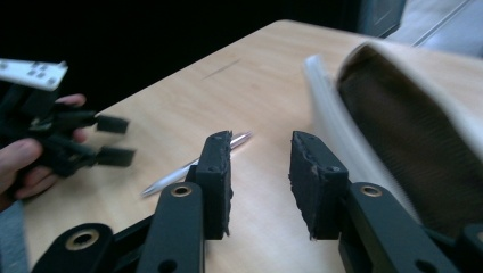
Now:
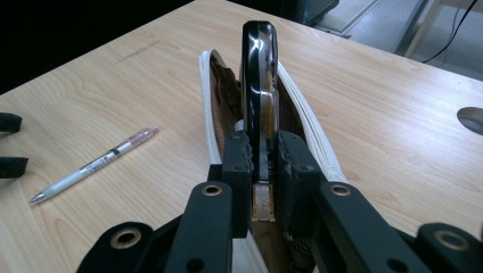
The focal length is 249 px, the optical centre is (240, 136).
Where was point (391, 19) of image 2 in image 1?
[463, 40]
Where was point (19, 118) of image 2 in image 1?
[126, 123]
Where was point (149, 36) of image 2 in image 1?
[231, 56]
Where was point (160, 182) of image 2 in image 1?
[257, 183]
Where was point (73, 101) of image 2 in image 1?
[169, 111]
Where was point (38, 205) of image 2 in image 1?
[148, 197]
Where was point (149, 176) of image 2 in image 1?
[247, 178]
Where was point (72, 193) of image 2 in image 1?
hidden
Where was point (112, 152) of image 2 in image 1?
hidden
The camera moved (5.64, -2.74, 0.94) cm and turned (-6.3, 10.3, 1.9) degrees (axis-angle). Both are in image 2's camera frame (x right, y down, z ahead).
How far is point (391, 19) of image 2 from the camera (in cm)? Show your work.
Same point in image 1: (463, 40)
Lens distortion: small
With the camera's turn undone = (463, 40) rotated by (6.3, -10.3, -1.9) degrees = (398, 16)
Shift in x = 398 - 391 = 7 px, too small to triangulate
Depth by eye ≈ 173.7 cm
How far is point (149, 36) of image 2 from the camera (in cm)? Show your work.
Same point in image 1: (231, 56)
Lens distortion: small
With the camera's turn undone = (231, 56) rotated by (6.3, -10.3, -1.9) degrees = (181, 23)
Shift in x = 181 - 149 = 32 px
Pixels from centre = 181 - 240 = -59 px
Depth = (focal length * move right - pixels from centre * move ahead) / shift = (249 * 5.64 - (-59) * 0.94) / 32 = (1404.36 - (-55.46)) / 32 = 1459.82 / 32 = 45.6 cm
